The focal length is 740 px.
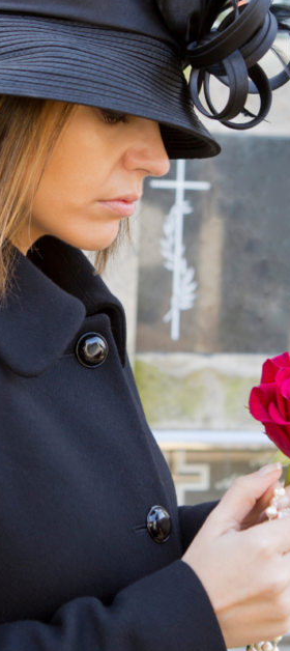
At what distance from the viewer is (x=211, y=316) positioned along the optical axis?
2.92 meters

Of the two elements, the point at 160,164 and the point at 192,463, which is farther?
the point at 192,463

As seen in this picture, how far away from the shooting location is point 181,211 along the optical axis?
9.37ft

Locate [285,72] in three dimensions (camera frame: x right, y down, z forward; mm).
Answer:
(241, -436, 1269)

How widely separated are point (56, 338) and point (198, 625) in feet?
1.37

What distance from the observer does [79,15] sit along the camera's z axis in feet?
3.45

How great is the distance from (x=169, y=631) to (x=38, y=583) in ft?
0.63

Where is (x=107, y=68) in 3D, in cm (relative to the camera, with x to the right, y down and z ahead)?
(-5, -37, 104)

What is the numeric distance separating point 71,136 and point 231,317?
1.92m

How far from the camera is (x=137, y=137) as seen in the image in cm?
114

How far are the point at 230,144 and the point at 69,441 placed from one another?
2072 millimetres

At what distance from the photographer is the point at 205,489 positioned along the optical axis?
299 centimetres

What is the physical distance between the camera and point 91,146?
1.10m

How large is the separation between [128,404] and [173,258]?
1775mm

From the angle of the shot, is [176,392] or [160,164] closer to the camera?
[160,164]

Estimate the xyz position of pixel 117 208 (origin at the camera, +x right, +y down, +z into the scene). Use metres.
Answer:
(-0.04, -0.18, 1.16)

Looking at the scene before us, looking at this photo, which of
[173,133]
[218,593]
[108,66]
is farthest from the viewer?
[173,133]

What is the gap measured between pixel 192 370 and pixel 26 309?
1.92 m

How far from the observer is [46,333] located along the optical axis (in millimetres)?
1037

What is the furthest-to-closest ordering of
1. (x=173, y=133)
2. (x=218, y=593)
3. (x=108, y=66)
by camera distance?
(x=173, y=133) → (x=108, y=66) → (x=218, y=593)

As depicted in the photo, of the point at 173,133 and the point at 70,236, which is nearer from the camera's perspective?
the point at 70,236

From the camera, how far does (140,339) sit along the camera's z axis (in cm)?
288

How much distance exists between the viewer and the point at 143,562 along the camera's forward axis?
3.45 ft
